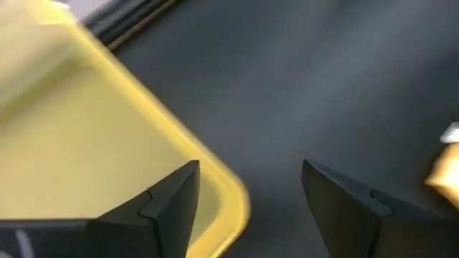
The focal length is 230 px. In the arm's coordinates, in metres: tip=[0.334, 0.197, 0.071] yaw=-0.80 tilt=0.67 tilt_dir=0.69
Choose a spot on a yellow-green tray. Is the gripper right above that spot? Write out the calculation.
Yellow-green tray: at (87, 136)
Going straight down, the gripper lands at: (239, 184)
Error right in the image ≈ -0.119 m
Error up in the image ≈ 0.036 m
Image right, in the arm's axes = (cos(yaw), sin(yaw)) = (cos(-0.80), sin(-0.80)) = (0.697, -0.717)
Image up, in the arm's axes = (-sin(yaw), cos(yaw)) = (0.717, 0.697)
Move = error right × image right + error up × image up = -0.119 × (0.697, -0.717) + 0.036 × (0.717, 0.697) = (-0.057, 0.110) m
Goal = tip + move = (0.334, 0.197) + (-0.057, 0.110) = (0.277, 0.307) m
Distance to move = √((-0.057)² + 0.110²) = 0.124 m
Lined up (within 0.02 m)? 0.124 ≥ 0.02, so no
